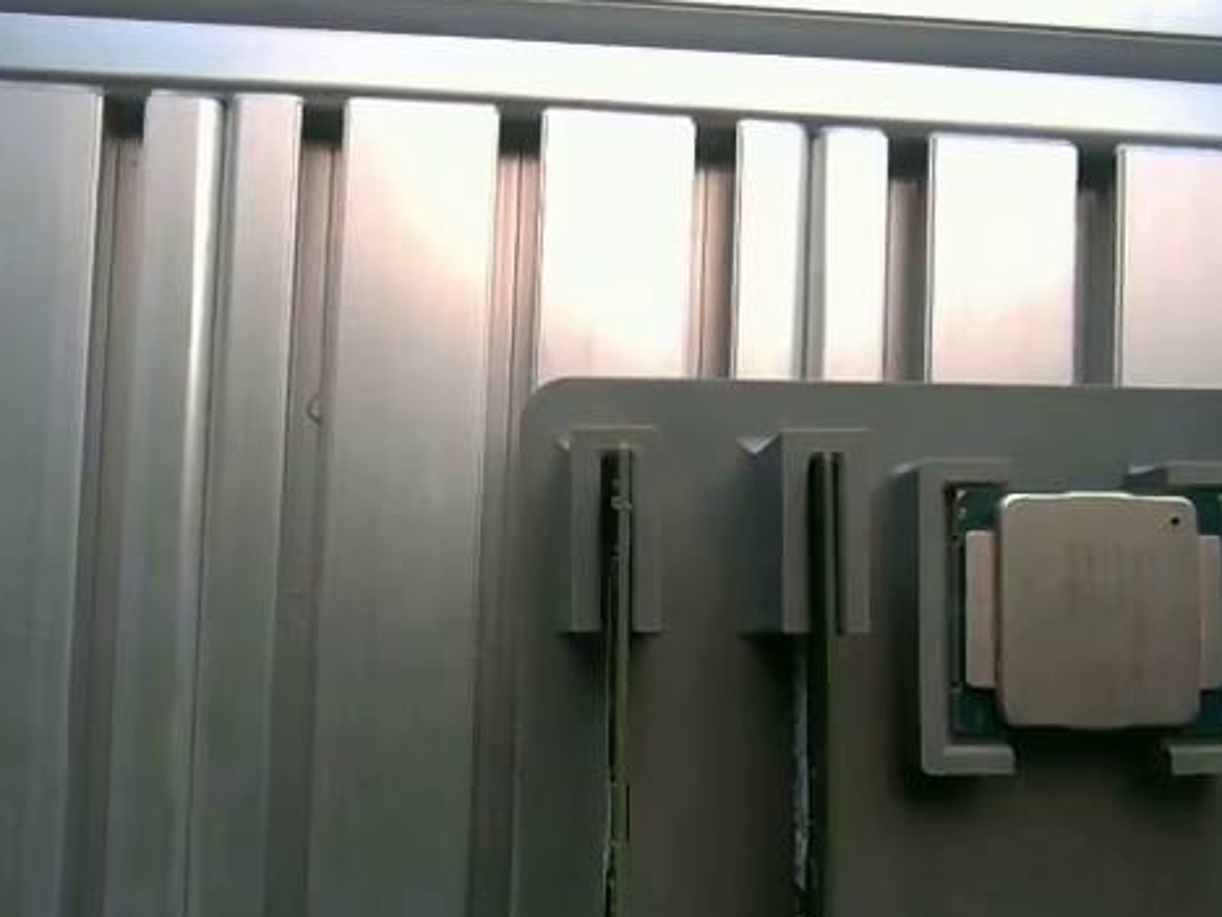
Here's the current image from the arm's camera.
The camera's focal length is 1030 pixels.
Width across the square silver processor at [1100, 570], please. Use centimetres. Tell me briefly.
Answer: Width-wise, the square silver processor at [1100, 570] comes in at 3.8 cm.
